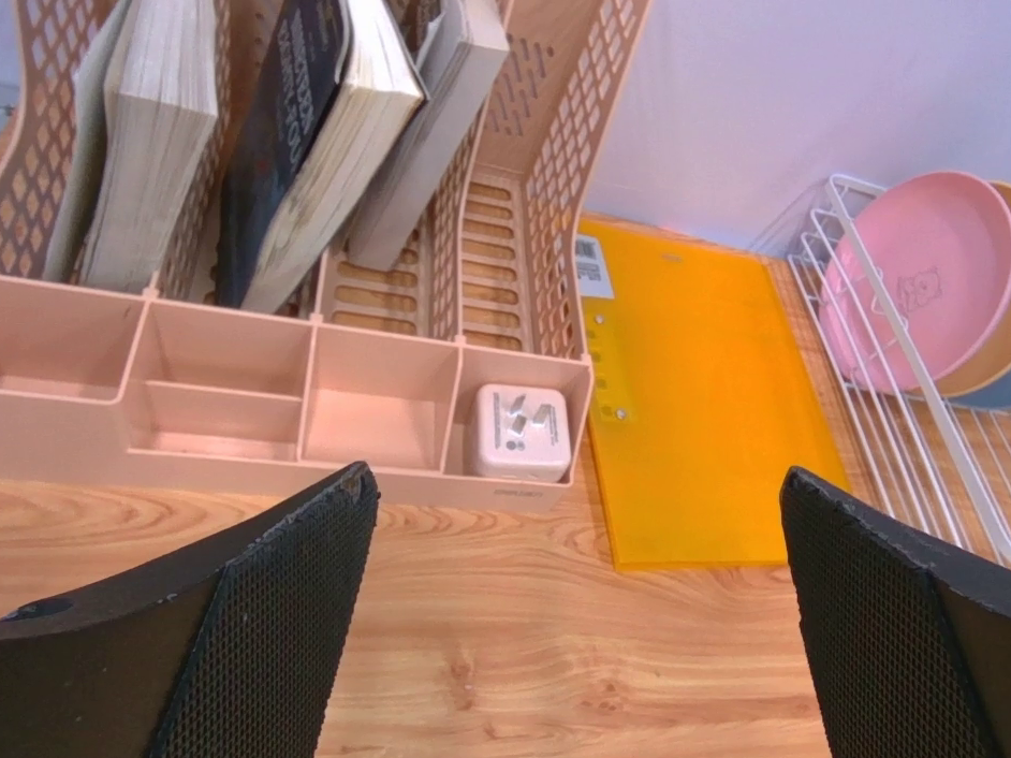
Input: What does the white power adapter at (519, 433) measure across?
Output: 0.060 m
Input: depth from camera for the pink plate at (939, 234)
Output: 0.618 m
